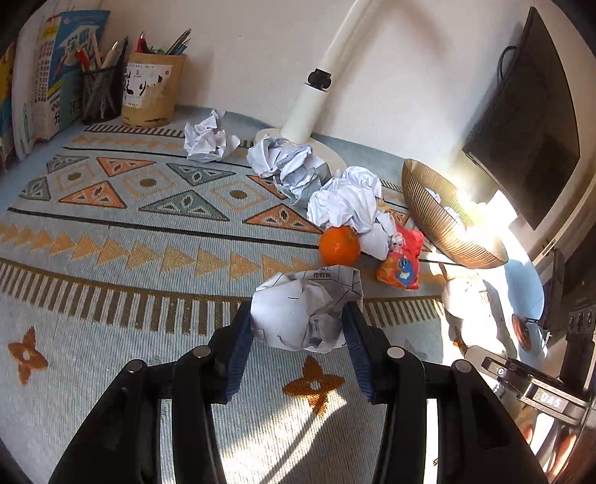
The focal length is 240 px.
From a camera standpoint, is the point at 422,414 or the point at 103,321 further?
the point at 103,321

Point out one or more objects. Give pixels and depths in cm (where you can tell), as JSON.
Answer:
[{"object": "dark monitor", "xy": [526, 125]}, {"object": "crumpled paper ball", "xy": [306, 307], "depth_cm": 10.3}, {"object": "patterned mat", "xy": [128, 236], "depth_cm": 15.5}, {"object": "red snack packet", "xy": [401, 261], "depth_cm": 23.0}, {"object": "white lamp", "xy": [311, 106], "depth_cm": 32.6}]

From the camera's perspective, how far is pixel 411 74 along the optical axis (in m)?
0.36

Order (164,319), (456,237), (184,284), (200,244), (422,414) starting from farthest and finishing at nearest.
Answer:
(456,237), (200,244), (184,284), (164,319), (422,414)

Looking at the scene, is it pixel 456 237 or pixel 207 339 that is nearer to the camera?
pixel 207 339

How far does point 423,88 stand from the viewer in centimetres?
38.4

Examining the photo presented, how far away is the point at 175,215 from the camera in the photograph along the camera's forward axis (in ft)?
0.62

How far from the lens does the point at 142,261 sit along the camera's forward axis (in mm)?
148

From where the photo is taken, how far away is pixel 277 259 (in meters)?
0.20

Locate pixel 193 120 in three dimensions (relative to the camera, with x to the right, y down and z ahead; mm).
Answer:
(-181, -212, 340)

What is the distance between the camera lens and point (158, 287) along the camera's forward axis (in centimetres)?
14.0

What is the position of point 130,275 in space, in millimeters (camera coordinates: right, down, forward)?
(-119, 23, 136)

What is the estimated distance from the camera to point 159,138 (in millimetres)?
270

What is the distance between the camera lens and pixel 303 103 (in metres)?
0.32

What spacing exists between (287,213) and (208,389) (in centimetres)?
21.0

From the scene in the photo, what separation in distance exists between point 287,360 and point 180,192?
0.18m

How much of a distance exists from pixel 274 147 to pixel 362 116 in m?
0.28

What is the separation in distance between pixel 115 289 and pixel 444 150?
2.337 feet
